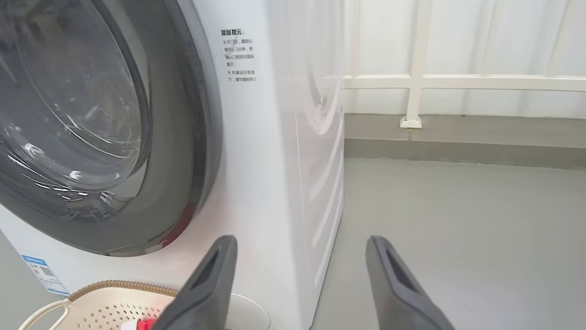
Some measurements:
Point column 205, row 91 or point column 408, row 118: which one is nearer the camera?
point column 205, row 91
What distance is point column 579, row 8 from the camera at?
113.8 cm
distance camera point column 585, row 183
100.8 cm
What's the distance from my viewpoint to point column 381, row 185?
109.3 cm
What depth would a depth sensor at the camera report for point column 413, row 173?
115.4 cm
